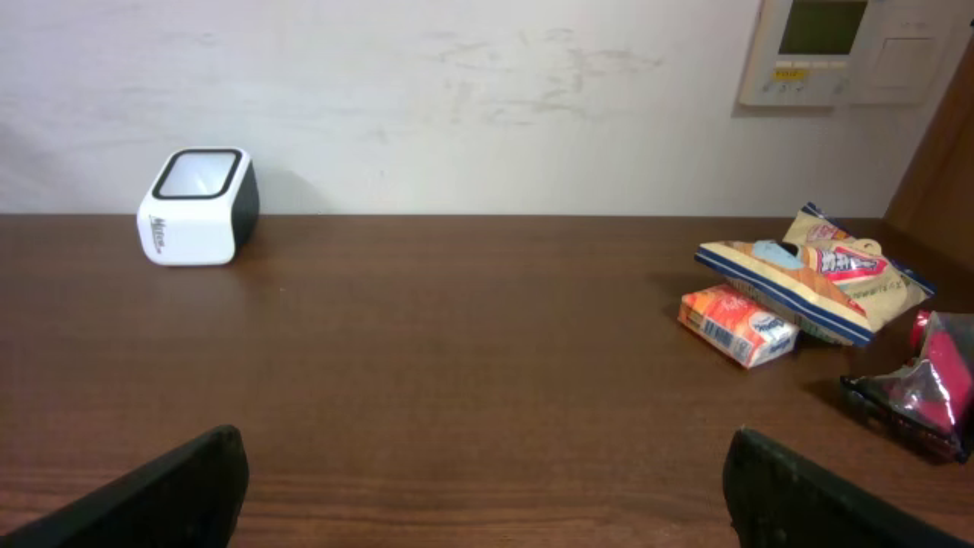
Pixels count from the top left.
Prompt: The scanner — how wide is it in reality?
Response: 119 mm

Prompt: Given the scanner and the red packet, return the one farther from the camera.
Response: the scanner

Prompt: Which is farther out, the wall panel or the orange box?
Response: the wall panel

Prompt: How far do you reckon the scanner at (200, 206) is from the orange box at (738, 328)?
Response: 496 mm

